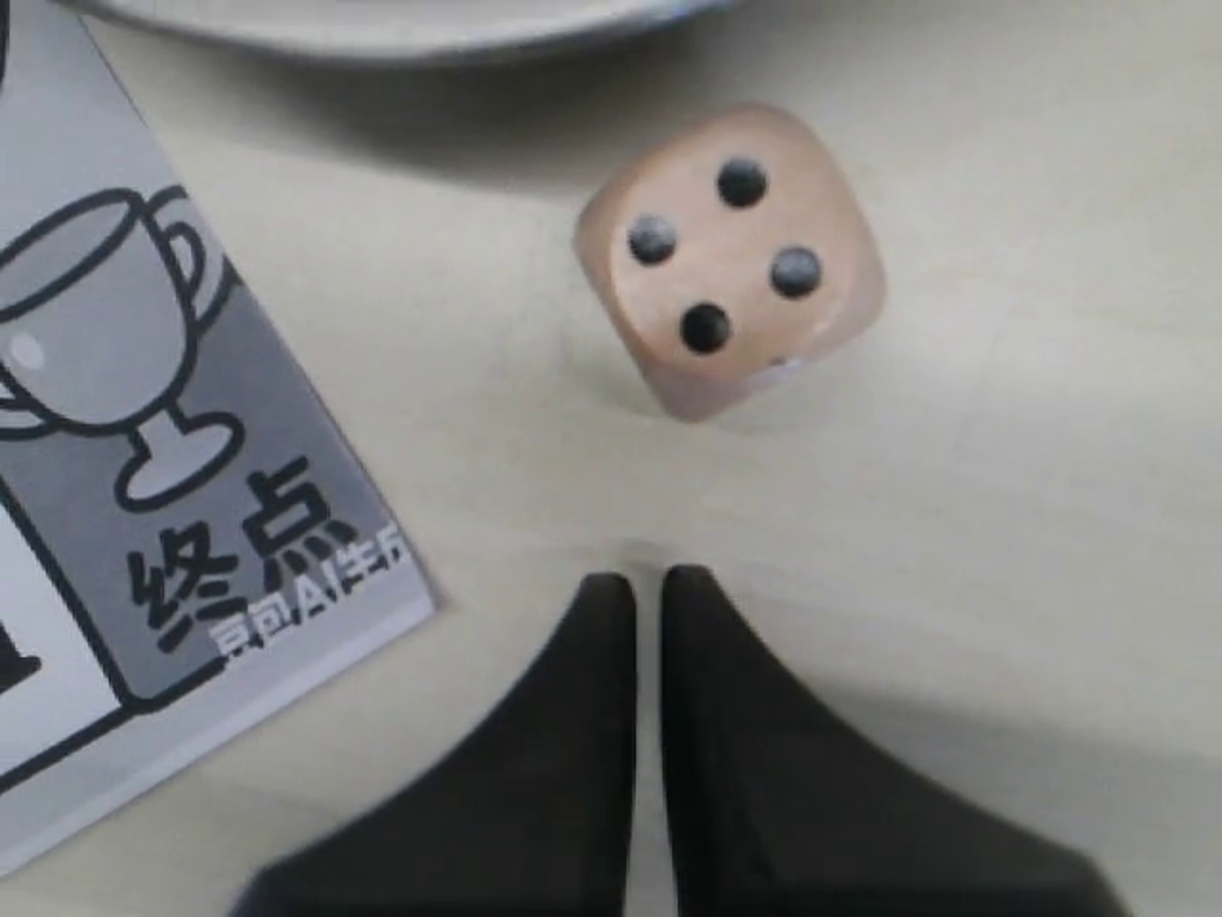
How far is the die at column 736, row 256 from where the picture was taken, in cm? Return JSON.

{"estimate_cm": 10.3}

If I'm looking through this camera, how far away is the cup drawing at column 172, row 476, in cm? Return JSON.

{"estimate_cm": 14.0}

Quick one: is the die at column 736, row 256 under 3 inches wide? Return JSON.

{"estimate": true}

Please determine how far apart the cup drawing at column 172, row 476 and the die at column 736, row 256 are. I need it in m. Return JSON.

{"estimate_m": 0.090}

